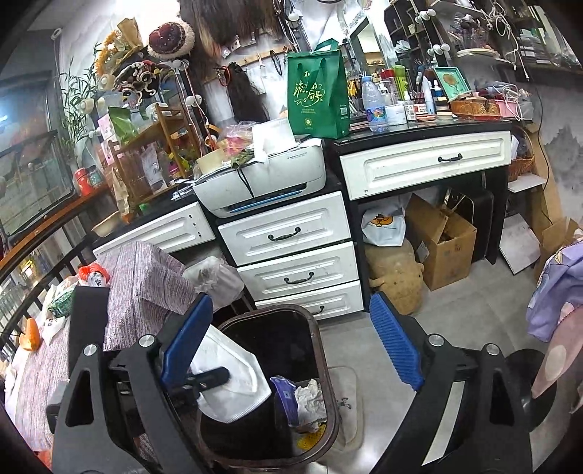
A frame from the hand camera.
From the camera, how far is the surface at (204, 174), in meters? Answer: Approximately 0.649 m.
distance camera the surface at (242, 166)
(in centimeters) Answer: That's 59.0 cm.
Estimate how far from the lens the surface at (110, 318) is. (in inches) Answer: The surface at (110, 318) sits about 9.8 in away.
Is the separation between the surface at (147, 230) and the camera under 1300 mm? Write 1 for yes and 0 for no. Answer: 1
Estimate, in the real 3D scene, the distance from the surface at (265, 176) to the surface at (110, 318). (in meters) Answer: The distance is about 0.514 m.
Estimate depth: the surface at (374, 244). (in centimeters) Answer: The camera is 92.4 cm from the surface at (374, 244).
